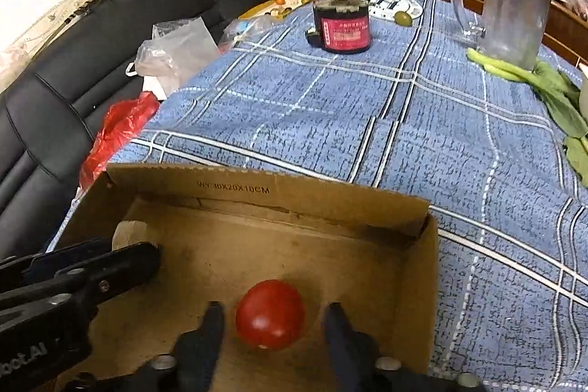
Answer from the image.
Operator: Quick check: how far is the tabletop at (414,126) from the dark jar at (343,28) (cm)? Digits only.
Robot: 14.5
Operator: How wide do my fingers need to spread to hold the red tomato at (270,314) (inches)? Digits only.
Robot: 1.2
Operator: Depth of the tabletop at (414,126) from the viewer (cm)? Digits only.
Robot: 15.6
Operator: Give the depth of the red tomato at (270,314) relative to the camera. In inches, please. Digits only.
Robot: 4.3
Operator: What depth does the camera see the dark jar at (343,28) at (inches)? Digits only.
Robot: 8.4
